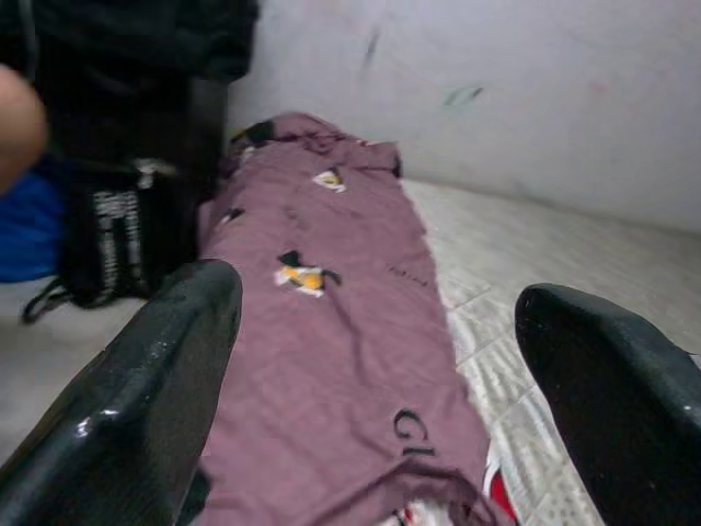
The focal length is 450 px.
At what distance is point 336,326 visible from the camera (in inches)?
26.27

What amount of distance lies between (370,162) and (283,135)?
264mm

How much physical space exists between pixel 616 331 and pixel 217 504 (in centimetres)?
41.1

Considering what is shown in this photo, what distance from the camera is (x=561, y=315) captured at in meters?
0.09

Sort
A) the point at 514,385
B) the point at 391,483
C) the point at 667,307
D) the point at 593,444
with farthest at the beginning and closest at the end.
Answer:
1. the point at 667,307
2. the point at 514,385
3. the point at 391,483
4. the point at 593,444

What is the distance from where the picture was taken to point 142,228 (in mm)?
1119

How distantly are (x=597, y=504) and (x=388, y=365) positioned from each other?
1.770 feet

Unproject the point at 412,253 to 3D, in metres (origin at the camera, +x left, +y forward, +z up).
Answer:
(-0.119, 0.924, 0.019)

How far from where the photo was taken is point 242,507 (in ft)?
1.27

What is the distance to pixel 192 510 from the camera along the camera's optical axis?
0.39 m

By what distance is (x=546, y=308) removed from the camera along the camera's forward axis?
0.299 feet

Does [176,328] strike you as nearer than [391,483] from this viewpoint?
Yes

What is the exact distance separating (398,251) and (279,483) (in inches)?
22.49

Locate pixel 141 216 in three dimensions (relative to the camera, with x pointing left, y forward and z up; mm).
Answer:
(530, 1105, 116)

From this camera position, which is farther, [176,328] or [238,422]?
[238,422]

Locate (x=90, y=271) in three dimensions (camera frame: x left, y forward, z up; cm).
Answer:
(66.7, 111.9, -2.1)

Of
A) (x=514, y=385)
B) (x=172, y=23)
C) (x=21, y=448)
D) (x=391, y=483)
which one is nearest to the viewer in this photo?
(x=21, y=448)

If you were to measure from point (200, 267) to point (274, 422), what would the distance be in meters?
0.43

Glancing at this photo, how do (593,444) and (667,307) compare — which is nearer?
(593,444)

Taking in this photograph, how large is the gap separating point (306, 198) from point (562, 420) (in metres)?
0.96

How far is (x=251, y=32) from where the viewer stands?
3.278 ft

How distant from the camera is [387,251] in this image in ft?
2.97

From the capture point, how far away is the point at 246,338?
1.995 ft
